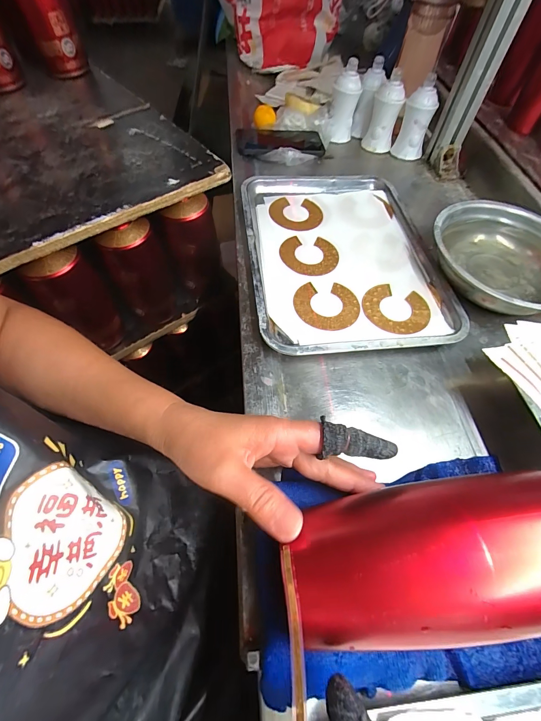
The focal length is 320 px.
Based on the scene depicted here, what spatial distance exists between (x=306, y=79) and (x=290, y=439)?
0.880 metres

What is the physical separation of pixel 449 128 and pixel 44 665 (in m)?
0.833

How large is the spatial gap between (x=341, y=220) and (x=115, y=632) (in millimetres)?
531

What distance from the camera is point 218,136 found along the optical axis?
1030mm

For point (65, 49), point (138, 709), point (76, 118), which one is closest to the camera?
point (138, 709)

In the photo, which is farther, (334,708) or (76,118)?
(76,118)

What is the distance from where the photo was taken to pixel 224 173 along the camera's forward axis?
0.417m

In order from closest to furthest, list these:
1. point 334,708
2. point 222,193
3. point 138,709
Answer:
point 334,708 < point 138,709 < point 222,193

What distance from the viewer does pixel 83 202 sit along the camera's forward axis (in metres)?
0.377

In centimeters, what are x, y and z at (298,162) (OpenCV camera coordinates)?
(5.2, -36.2, 57.9)

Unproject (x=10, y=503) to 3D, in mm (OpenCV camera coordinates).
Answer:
(-140, 77, 170)

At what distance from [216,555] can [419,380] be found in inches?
11.59

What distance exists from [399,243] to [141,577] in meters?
0.503

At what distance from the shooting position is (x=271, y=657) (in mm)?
197

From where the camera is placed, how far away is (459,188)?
0.593 meters

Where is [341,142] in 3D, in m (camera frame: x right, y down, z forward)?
(0.146, -0.449, 0.652)

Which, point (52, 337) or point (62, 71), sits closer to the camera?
point (52, 337)

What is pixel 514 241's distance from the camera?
1.501 ft

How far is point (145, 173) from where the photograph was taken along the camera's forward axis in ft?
1.358

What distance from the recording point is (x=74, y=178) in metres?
0.400

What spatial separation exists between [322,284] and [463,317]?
0.180 m

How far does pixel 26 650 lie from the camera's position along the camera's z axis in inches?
6.37

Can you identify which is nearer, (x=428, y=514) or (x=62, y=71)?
(x=428, y=514)
